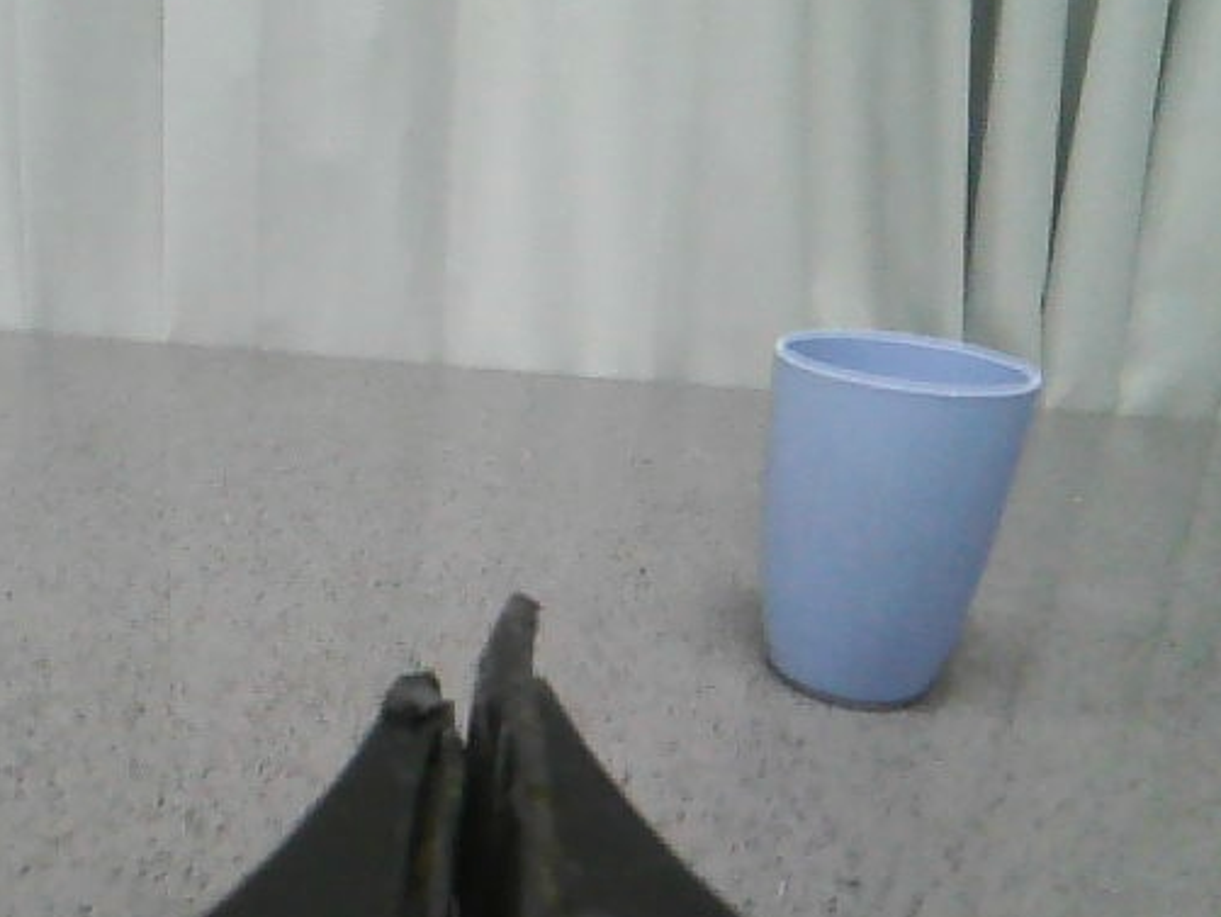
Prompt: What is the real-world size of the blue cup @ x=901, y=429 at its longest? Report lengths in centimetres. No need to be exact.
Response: About 12 centimetres

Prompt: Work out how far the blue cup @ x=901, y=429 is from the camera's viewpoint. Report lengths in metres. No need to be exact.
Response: About 0.34 metres

